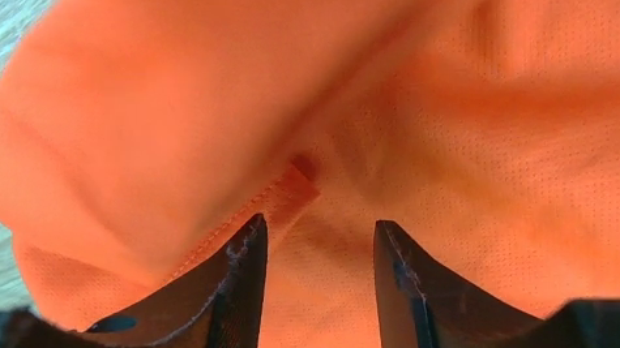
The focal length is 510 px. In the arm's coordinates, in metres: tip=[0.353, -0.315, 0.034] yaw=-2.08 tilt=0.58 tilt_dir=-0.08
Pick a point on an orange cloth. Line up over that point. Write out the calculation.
Orange cloth: pixel (488, 52)
Where the gripper would land: (335, 213)
Error right in the picture ≈ 0.041 m
Error up in the picture ≈ 0.052 m
Picture right, in the arm's axes = (cos(yaw), sin(yaw)) = (cos(-2.08), sin(-2.08)) = (-0.487, -0.873)
Picture up, in the arm's axes = (-sin(yaw), cos(yaw)) = (0.873, -0.487)
Move = error right × picture right + error up × picture up = 0.041 × (-0.487, -0.873) + 0.052 × (0.873, -0.487) = (0.025, -0.061) m
Goal = tip + move = (0.353, -0.315) + (0.025, -0.061) = (0.378, -0.376) m
Length of the move = √(0.025² + (-0.061)²) = 0.066 m
Lined up to begin with (within 0.02 m)? 0.066 ≥ 0.02, so no
